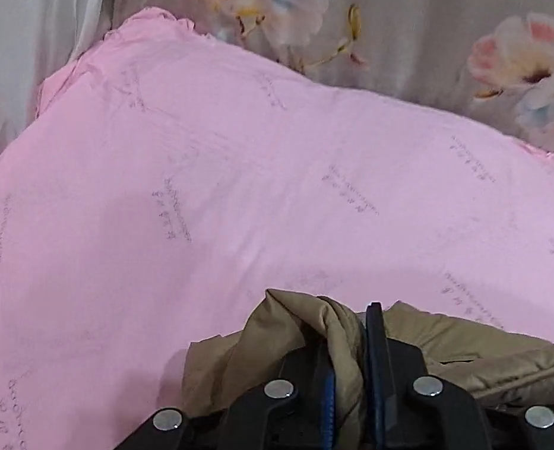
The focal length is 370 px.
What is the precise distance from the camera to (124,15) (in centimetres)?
57.9

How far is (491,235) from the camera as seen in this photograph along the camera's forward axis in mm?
418

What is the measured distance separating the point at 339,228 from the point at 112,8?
572 millimetres

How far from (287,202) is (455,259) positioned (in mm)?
207

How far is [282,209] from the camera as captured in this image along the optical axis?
40.7 cm

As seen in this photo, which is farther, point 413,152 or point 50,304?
point 413,152

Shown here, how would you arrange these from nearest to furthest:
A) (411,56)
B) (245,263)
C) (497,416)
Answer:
(497,416) < (245,263) < (411,56)

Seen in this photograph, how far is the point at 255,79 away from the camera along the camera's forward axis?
554 millimetres

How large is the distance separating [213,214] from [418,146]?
0.339 m

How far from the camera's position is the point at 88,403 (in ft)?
0.690

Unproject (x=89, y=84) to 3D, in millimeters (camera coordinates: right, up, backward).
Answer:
(-280, 196, -452)

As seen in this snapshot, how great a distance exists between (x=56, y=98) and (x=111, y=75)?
0.089 meters

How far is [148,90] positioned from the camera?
0.470m

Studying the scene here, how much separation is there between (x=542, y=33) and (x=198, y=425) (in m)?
0.682

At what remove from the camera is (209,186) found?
409 mm

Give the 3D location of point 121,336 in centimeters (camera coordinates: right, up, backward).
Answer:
(-12.4, -8.5, -25.6)

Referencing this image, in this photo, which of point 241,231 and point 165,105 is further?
point 165,105

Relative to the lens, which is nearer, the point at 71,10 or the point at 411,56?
the point at 71,10

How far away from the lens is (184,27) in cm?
62.1

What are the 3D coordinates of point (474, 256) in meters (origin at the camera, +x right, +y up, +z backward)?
(0.235, -0.039, -0.391)

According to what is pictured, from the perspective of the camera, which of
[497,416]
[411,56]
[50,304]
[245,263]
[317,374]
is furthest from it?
[411,56]

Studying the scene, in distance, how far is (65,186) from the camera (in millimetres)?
363

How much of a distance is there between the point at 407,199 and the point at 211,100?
30.3cm
